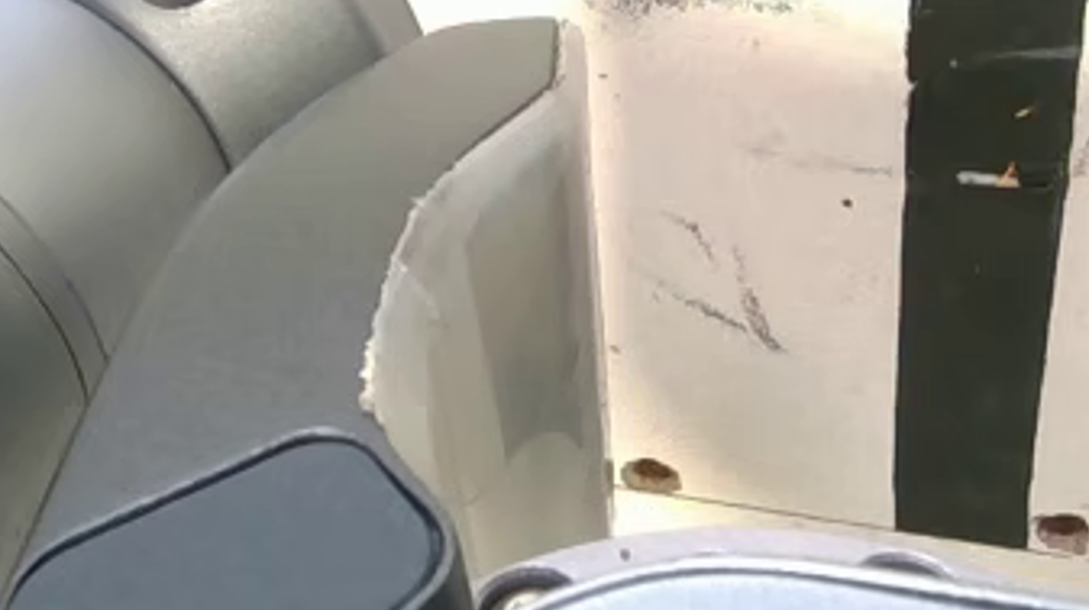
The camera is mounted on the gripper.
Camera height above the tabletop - 5.6 inches.
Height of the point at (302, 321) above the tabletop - 3.4 inches.
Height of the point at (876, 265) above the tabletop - 0.0 inches.
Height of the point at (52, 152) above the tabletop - 1.8 inches.
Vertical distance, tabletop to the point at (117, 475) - 4.0 inches.
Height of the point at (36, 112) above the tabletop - 1.6 inches.
